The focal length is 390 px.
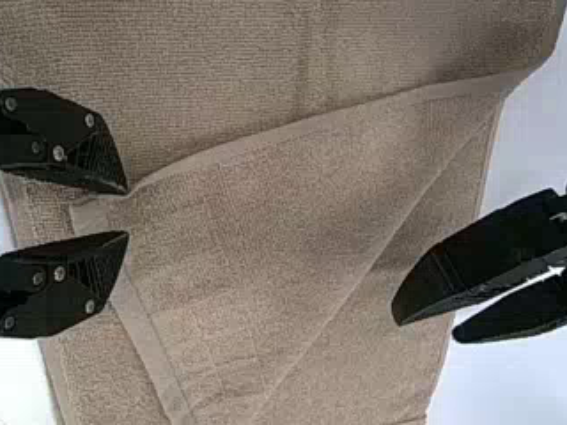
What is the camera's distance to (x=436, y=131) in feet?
0.914

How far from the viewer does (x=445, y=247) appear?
0.607 ft

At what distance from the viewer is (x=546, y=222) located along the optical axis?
6.57 inches

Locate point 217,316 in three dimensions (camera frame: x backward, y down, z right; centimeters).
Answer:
(-25.7, 7.0, -4.5)

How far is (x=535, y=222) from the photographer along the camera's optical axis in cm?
16.8

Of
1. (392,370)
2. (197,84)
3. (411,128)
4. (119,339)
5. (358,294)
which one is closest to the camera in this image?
(197,84)

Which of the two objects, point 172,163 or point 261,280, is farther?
point 261,280

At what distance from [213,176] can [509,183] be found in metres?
0.255

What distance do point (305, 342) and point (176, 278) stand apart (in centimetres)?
12.1

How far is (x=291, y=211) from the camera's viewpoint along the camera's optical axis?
0.254 m

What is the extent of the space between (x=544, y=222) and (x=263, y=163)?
0.468ft

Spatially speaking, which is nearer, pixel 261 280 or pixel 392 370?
pixel 261 280

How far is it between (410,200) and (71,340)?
24.7 centimetres

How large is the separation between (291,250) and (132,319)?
0.366 ft

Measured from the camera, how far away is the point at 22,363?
0.217m

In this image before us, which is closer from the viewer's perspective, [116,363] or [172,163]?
[172,163]

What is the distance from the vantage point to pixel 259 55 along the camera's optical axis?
211mm

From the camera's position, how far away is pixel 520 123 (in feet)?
1.027

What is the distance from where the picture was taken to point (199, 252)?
23.6 cm

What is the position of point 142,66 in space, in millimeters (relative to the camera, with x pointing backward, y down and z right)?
(-189, -74, -71)

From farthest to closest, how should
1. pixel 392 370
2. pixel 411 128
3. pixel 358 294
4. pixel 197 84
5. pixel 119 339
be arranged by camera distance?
pixel 392 370, pixel 358 294, pixel 411 128, pixel 119 339, pixel 197 84

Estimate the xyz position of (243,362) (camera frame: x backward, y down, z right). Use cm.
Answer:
(-27.9, 10.9, -3.0)

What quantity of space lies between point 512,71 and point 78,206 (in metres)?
0.307
